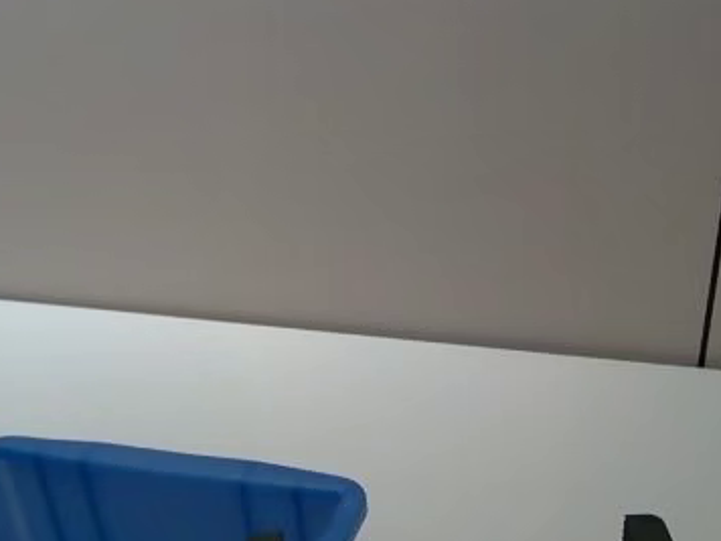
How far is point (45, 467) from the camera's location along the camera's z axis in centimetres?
35.1

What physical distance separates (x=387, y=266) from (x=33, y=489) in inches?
11.34

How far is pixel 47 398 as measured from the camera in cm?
53.6

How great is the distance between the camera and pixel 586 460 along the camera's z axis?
1.423 ft

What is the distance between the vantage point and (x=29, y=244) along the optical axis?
66.6 centimetres

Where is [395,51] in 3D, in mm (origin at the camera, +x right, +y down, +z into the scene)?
(23, -136, 512)

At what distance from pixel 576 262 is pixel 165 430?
0.284m

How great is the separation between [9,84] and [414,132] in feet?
0.987

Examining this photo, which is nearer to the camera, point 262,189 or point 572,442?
point 572,442

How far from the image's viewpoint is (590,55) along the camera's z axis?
475 mm

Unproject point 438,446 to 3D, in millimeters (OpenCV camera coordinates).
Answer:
(46, 103, 458)

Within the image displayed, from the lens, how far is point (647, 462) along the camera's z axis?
0.429 meters

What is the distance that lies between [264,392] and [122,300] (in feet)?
0.628

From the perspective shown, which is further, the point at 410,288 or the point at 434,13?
the point at 410,288

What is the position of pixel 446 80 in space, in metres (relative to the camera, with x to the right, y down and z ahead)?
(0.055, -0.118, 0.509)

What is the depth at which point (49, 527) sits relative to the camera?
1.200 ft

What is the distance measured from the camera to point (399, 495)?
1.376ft

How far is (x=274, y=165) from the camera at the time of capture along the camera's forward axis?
0.570 metres

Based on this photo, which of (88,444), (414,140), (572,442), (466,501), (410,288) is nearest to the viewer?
(88,444)

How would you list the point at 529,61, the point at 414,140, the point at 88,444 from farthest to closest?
the point at 414,140
the point at 529,61
the point at 88,444

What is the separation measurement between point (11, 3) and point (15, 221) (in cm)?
16.7

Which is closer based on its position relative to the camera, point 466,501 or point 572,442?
point 466,501

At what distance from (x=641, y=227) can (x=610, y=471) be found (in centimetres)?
16.4
